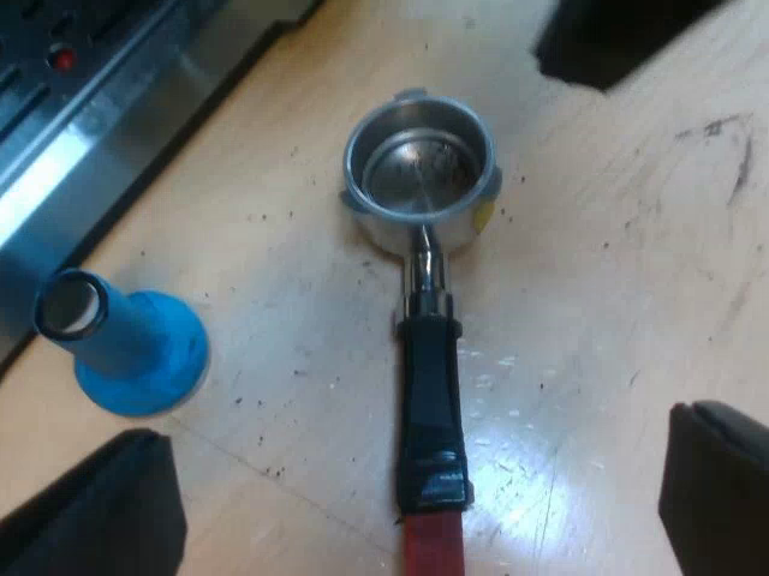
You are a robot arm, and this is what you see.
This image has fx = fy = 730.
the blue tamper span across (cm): 4.6
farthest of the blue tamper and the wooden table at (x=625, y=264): wooden table
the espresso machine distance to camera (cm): 27.6
